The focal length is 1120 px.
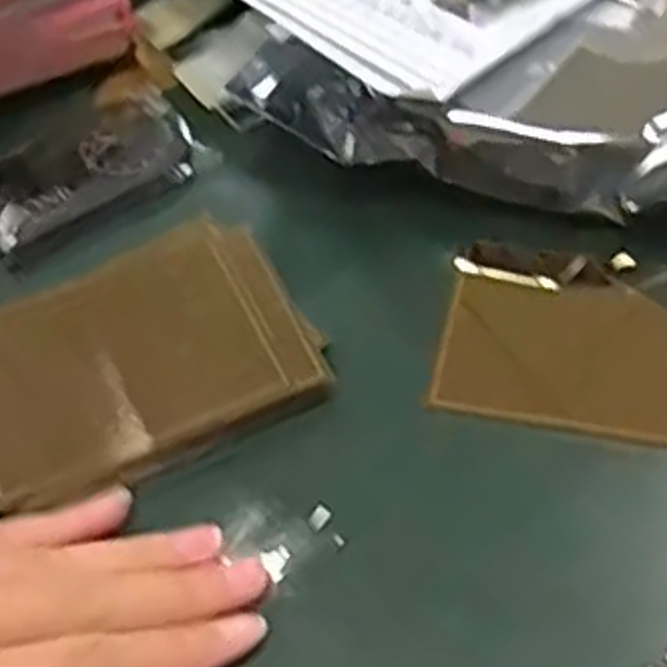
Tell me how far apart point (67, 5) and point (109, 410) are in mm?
183

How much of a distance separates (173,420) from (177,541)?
0.043 metres

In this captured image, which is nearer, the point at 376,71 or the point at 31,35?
the point at 376,71

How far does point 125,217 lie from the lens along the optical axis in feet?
1.400

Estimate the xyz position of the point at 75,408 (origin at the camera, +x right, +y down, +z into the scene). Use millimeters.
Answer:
(-82, 24, 367)

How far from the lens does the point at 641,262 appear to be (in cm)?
41.7

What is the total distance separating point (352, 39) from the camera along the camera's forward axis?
0.421m

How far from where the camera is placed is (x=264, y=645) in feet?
1.056

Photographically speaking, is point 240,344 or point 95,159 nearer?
point 240,344

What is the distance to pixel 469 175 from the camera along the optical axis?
0.420 metres

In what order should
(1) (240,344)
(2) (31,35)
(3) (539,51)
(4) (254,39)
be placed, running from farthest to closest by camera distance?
(4) (254,39) → (2) (31,35) → (3) (539,51) → (1) (240,344)

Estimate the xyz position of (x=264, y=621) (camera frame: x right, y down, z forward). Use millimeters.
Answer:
(-20, 82, 323)

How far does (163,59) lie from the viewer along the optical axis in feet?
1.598

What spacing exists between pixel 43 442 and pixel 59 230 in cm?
9.9

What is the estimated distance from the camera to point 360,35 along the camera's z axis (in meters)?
0.421

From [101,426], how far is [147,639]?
0.262 feet

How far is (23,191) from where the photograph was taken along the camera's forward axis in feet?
1.417

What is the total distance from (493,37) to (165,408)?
18.1 cm

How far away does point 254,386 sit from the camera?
0.366m

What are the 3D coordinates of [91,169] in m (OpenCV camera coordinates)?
(-0.093, -0.064, 0.442)

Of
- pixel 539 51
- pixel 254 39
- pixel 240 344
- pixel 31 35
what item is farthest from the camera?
pixel 254 39

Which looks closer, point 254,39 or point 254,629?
point 254,629

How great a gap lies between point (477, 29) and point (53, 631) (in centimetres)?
25.6
